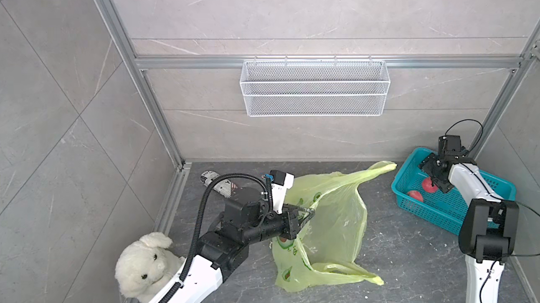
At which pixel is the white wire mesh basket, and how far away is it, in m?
(269, 91), 0.901 m
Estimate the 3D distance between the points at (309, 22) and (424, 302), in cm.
86.4
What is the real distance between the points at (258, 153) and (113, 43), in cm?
58.6
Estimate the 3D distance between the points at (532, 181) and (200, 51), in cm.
109.6
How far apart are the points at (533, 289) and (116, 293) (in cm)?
118.7
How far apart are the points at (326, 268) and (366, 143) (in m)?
0.633
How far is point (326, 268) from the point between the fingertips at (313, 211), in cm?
14.0
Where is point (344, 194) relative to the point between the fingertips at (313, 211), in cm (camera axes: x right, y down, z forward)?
9.0, -3.7, 12.7
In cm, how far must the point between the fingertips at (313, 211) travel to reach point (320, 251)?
24.4
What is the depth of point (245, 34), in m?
0.883
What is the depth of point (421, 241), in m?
1.006
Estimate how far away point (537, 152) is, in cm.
92.8
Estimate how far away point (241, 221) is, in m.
0.563
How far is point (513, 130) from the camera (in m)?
1.031
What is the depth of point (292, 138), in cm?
118.5
